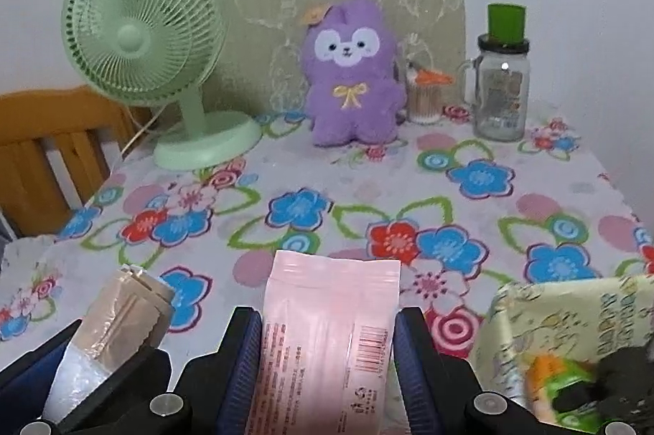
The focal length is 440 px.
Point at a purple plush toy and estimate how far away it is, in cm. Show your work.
Pixel: (351, 72)
Opposite edges: (305, 74), (394, 69)
Span in pixels = sqrt((394 - 305)^2 + (74 - 69)^2) = 89 px
Physical span ≈ 12.6 cm
Distance from the camera = focal length * physical span / span in pixels = 440 * 12.6 / 89 = 62.3 cm
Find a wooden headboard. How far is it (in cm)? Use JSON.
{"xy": [7, 147], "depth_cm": 80.3}
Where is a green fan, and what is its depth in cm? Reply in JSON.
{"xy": [143, 34], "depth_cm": 45.8}
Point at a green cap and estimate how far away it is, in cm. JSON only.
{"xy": [507, 24], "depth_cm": 49.6}
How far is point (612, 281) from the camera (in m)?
0.223
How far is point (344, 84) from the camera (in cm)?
58.1
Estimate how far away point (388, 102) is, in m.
0.591
